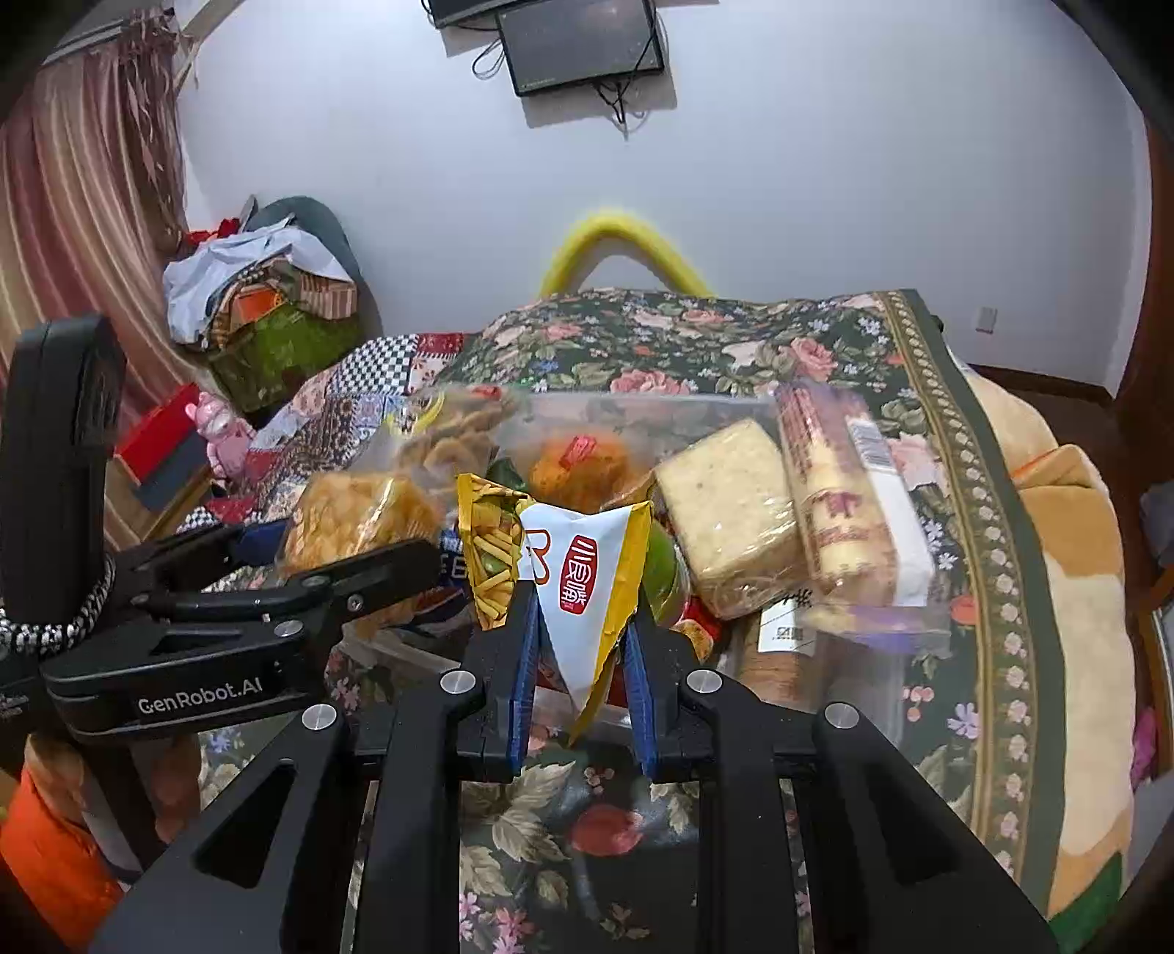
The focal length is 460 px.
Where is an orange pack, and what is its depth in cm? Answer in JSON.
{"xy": [580, 470], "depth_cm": 19.9}
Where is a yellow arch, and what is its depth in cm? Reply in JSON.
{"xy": [619, 224], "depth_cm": 110.8}
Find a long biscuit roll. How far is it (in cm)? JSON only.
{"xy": [844, 507], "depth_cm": 11.7}
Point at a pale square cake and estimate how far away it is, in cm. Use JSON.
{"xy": [734, 529], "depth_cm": 16.0}
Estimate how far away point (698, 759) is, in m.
0.062
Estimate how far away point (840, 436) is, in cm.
14.1
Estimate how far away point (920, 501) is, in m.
0.215
